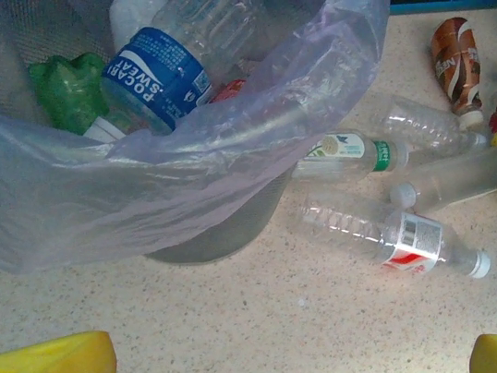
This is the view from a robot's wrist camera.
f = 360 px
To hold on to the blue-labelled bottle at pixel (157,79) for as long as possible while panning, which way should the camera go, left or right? left
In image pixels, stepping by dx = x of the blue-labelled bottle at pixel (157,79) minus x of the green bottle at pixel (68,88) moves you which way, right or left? right
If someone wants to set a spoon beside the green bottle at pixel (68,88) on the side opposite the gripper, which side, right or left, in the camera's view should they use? left
